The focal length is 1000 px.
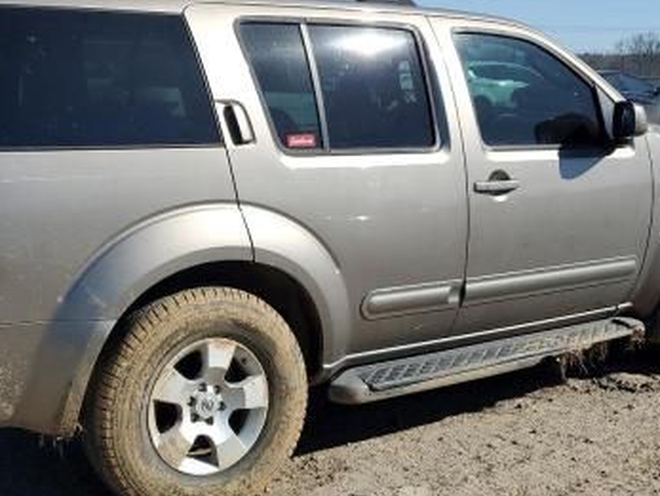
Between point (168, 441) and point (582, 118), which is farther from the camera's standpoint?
point (582, 118)

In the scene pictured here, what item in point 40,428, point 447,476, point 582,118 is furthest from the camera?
point 582,118

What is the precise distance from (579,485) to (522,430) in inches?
24.4

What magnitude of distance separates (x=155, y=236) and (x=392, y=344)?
4.30 ft

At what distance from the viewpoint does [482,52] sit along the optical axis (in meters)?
4.69

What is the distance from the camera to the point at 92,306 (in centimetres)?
338

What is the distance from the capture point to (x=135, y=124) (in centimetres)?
356

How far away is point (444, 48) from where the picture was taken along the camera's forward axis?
4.47m

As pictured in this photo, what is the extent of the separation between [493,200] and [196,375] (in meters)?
1.59

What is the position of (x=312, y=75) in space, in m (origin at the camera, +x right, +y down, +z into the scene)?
(-0.07, -0.70, 4.07)

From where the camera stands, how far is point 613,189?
195 inches

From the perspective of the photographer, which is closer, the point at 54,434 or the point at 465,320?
the point at 54,434

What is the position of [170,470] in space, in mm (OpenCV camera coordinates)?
(-580, 807, 3616)

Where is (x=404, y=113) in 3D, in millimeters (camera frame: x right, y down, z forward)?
(315, -578, 4317)

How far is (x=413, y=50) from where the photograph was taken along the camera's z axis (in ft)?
14.4

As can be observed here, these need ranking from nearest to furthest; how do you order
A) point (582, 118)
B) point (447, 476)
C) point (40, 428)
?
point (40, 428), point (447, 476), point (582, 118)

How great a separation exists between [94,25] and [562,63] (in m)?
2.46

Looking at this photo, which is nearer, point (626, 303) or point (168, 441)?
point (168, 441)

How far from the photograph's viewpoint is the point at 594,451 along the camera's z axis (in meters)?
4.50

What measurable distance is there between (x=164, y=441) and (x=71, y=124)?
3.89 ft

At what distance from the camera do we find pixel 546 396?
5.25 m

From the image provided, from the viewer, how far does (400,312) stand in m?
4.25

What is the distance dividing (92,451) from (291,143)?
54.5 inches
